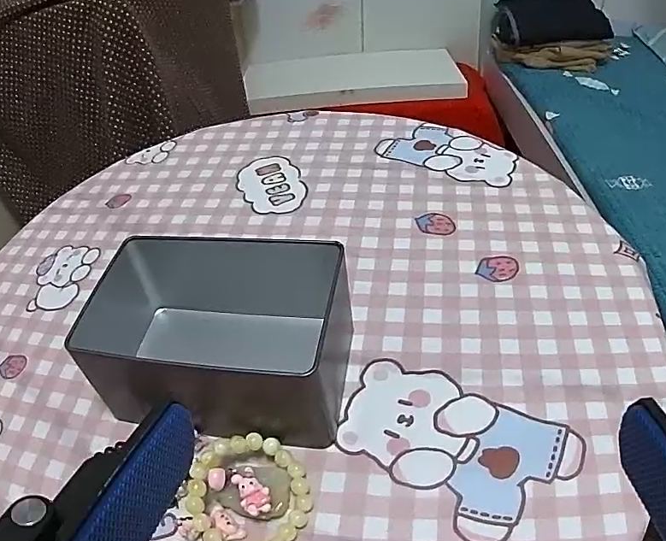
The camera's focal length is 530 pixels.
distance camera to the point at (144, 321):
35 centimetres
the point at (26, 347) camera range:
35 centimetres
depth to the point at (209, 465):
27 centimetres
